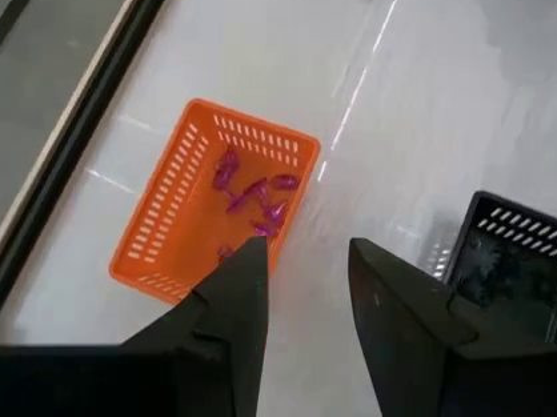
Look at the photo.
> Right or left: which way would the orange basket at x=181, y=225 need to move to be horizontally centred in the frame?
right
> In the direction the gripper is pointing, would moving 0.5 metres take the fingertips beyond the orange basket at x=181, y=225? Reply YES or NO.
YES
